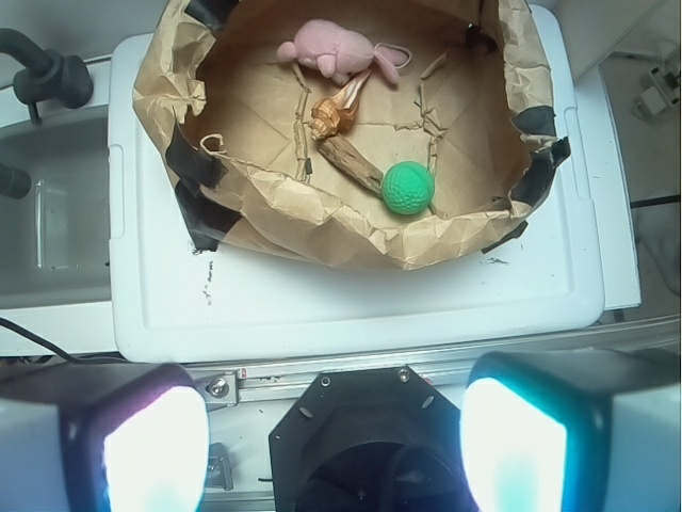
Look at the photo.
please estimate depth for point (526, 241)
0.284 meters

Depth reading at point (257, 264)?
0.282 meters

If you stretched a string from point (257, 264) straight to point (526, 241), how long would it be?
0.222 meters

